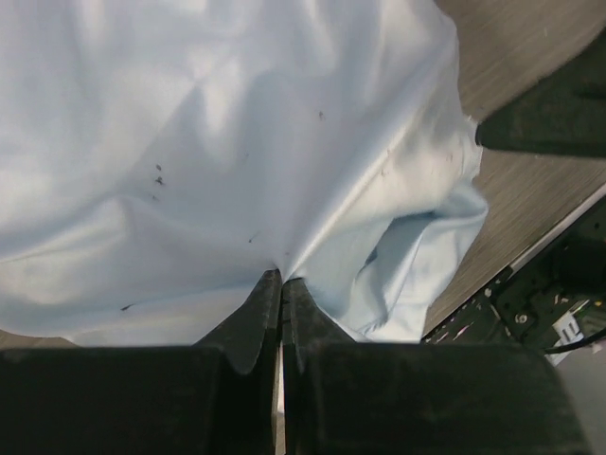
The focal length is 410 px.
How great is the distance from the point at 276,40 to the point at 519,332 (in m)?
0.39

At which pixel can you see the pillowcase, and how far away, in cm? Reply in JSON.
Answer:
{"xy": [170, 142], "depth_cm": 26.5}

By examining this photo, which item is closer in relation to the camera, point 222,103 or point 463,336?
point 222,103

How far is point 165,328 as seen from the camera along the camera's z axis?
0.24m

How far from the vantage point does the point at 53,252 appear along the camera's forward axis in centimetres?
25.3

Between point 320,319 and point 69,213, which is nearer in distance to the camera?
point 320,319

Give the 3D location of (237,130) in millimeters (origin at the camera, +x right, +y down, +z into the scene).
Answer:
(-42, -62, 261)

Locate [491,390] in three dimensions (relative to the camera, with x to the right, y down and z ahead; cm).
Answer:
(1.5, 1.3, 3.2)

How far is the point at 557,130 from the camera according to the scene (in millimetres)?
162

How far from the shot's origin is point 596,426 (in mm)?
484

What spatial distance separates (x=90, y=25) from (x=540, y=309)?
1.600ft

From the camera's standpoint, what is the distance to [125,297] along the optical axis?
0.26 metres

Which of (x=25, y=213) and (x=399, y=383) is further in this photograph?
(x=25, y=213)

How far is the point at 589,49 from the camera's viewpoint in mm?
154

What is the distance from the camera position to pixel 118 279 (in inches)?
10.09

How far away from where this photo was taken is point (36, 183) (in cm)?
25.5

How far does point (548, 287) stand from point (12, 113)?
1.674 ft

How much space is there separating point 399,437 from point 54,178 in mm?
286
